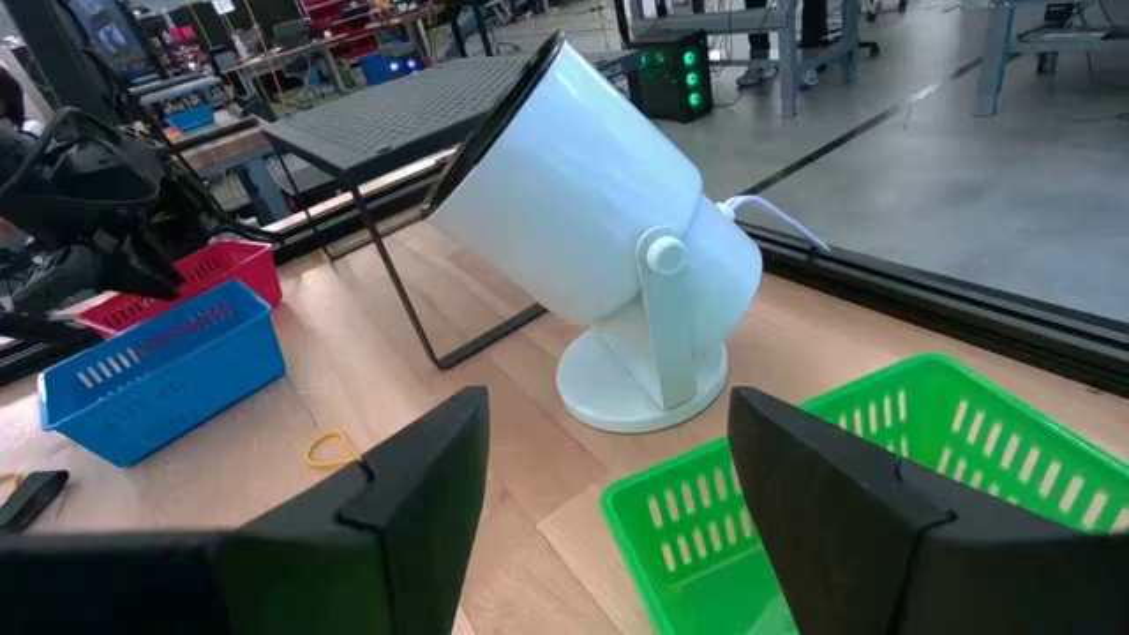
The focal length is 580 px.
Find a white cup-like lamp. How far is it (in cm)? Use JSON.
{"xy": [567, 196], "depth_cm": 23.5}
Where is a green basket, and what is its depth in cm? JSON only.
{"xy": [927, 408], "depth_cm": 23.5}
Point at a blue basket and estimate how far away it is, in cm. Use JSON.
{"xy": [143, 387], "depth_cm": 38.3}
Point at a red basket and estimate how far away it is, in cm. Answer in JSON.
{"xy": [108, 316], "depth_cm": 54.1}
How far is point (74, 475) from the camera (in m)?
0.411
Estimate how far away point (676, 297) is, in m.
0.257
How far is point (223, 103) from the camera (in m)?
2.205
